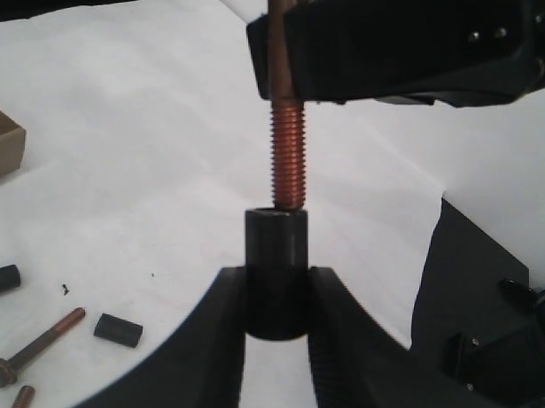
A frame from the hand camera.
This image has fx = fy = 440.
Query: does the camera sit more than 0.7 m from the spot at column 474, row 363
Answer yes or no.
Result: No
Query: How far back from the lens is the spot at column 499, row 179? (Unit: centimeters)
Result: 69.9 cm
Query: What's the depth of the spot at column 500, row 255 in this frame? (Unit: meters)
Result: 0.724 m
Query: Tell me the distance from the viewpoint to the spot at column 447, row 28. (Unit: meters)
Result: 0.106 m
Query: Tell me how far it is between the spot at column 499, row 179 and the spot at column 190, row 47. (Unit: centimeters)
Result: 52.5 cm
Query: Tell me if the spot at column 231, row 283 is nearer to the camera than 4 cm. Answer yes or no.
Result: No
